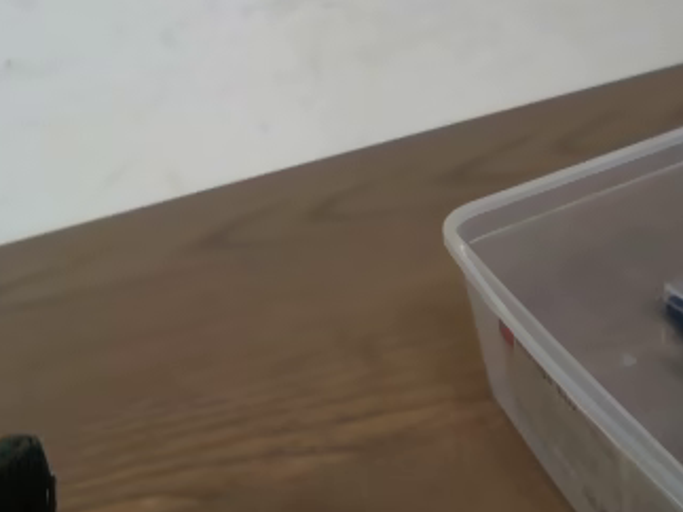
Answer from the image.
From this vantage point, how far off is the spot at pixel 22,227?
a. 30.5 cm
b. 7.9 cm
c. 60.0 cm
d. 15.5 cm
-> c. 60.0 cm
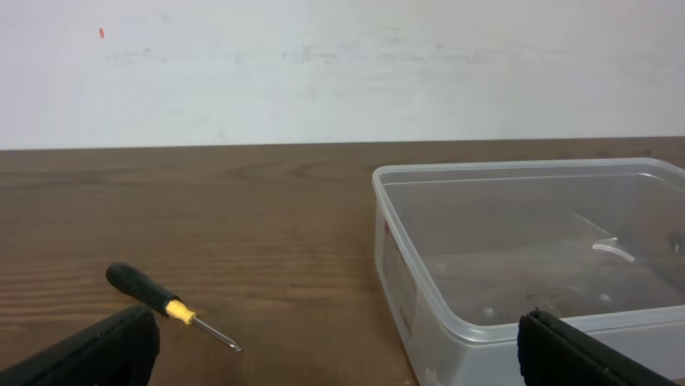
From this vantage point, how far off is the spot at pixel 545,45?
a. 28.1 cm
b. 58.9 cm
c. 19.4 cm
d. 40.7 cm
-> b. 58.9 cm
